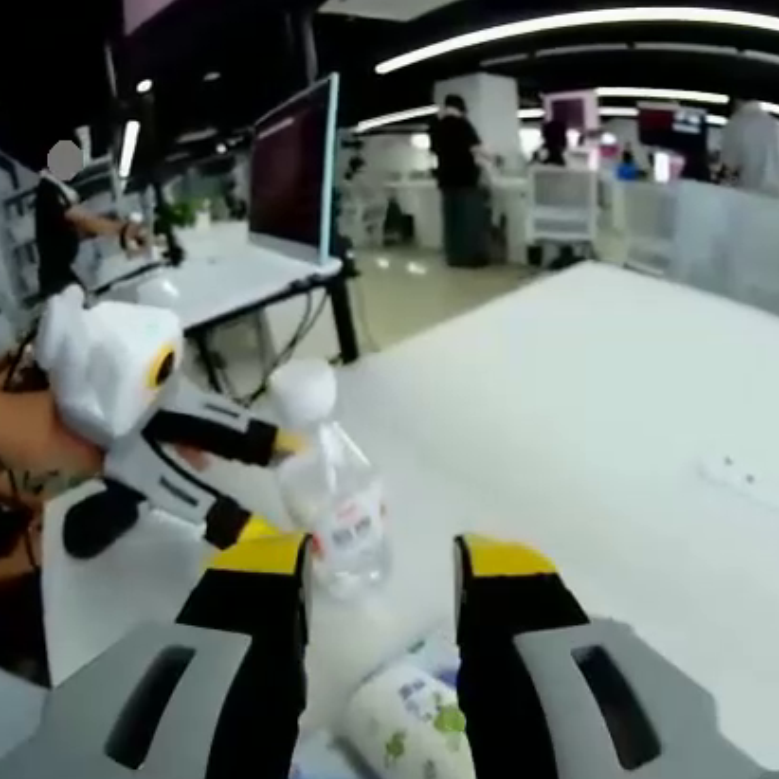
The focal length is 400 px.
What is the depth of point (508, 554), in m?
0.088
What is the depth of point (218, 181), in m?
4.426
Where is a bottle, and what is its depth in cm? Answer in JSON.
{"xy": [330, 484], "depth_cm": 20.1}
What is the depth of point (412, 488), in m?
0.346
